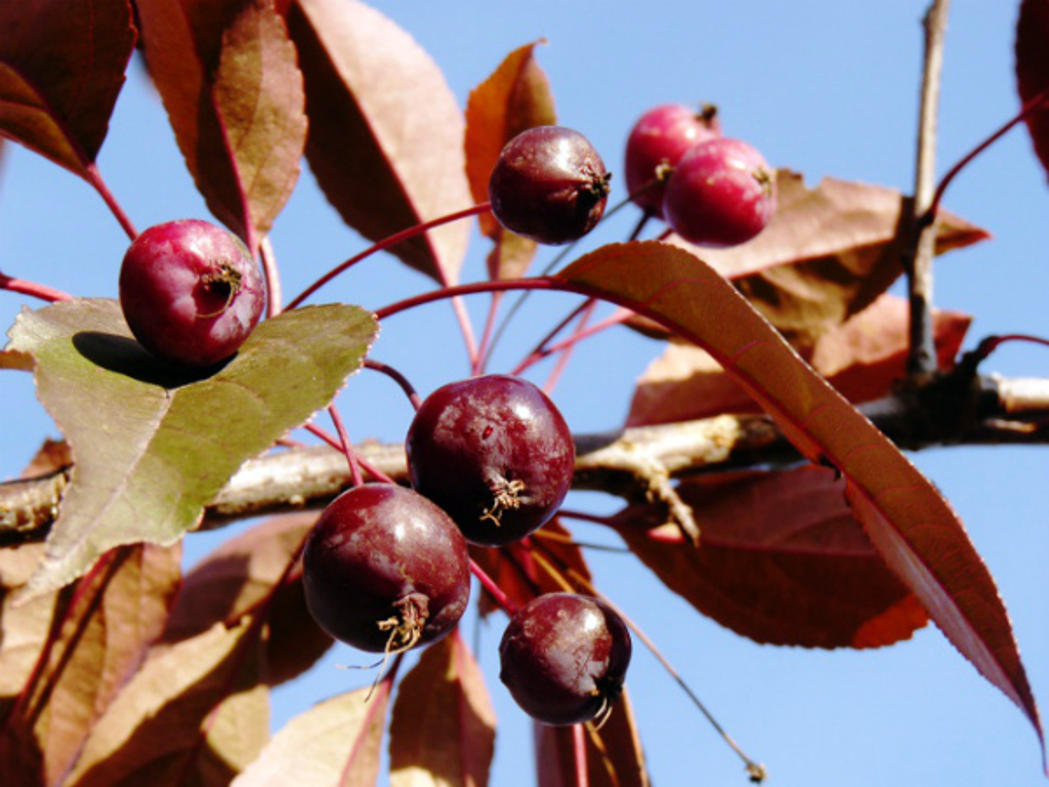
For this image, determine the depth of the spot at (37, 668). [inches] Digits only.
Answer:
7.2
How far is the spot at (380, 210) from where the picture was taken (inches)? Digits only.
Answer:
8.0
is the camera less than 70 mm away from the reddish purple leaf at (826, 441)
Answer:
No
